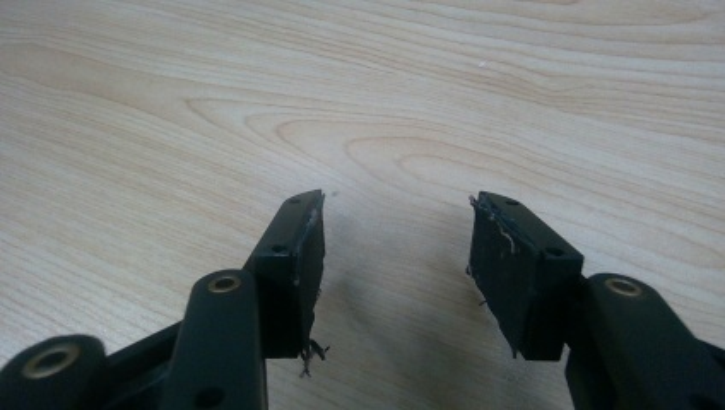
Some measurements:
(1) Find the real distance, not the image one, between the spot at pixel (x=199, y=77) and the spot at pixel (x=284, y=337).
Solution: 14.2 cm
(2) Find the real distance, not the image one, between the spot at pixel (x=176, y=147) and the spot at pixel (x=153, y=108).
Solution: 2.9 cm
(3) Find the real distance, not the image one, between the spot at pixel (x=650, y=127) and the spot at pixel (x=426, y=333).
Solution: 11.7 cm
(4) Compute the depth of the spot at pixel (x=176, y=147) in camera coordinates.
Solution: 14.9 cm
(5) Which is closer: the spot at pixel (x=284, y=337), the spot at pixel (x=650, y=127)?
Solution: the spot at pixel (x=284, y=337)
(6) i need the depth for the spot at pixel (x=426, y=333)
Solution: 10.7 cm
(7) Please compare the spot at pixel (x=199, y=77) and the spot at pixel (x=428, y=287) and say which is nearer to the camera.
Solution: the spot at pixel (x=428, y=287)
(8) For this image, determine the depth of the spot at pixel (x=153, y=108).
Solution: 16.2 cm
